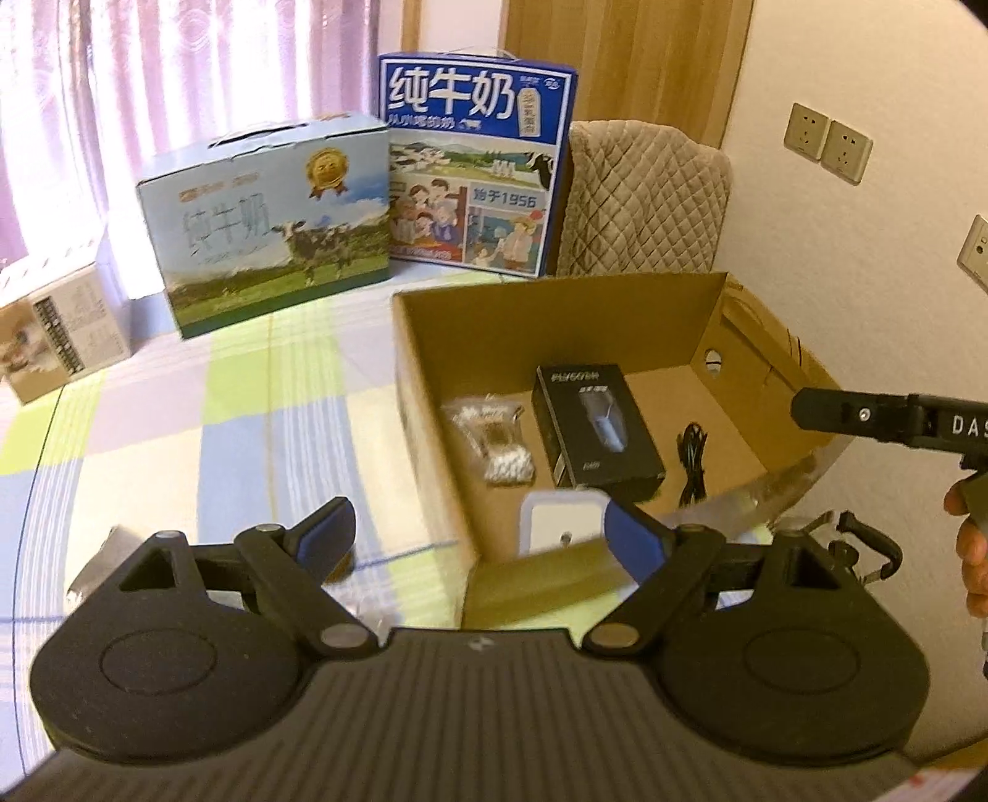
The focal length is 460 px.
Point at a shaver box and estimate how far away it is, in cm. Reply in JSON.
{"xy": [598, 443], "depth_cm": 35.2}
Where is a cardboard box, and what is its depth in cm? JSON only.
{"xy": [269, 218], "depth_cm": 42.6}
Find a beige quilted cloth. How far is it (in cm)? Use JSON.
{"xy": [646, 204], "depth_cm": 69.6}
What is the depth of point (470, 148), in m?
0.483
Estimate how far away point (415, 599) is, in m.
0.298
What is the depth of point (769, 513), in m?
0.331
